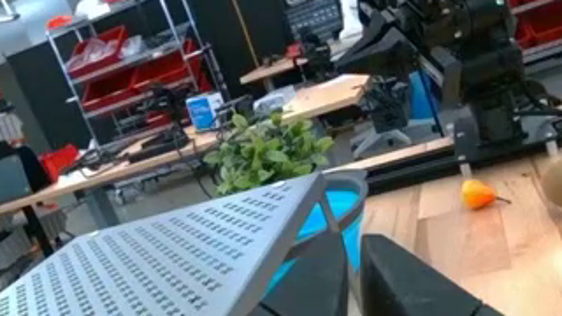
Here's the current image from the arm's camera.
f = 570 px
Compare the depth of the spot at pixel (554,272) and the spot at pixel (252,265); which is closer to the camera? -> spot at pixel (252,265)
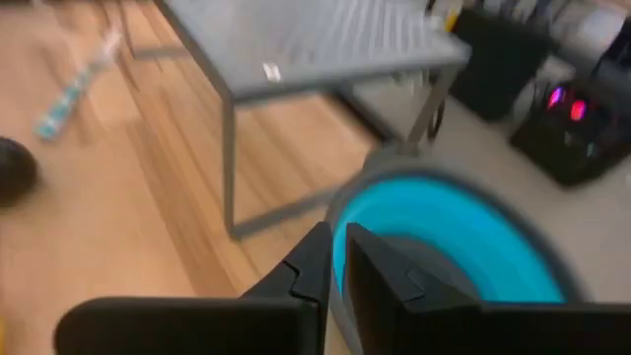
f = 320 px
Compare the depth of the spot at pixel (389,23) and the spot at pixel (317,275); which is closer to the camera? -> spot at pixel (317,275)
